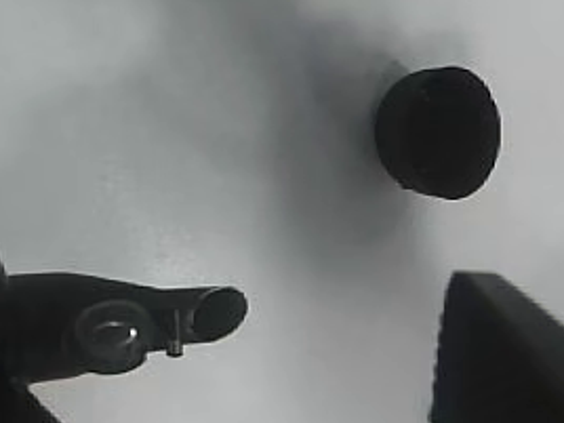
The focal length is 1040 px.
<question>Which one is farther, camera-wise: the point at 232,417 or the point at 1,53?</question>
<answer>The point at 232,417</answer>
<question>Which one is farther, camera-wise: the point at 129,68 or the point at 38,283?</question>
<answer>The point at 129,68</answer>
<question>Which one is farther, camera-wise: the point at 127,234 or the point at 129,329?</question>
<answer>The point at 127,234</answer>
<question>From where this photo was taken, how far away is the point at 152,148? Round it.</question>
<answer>Around 37 centimetres</answer>
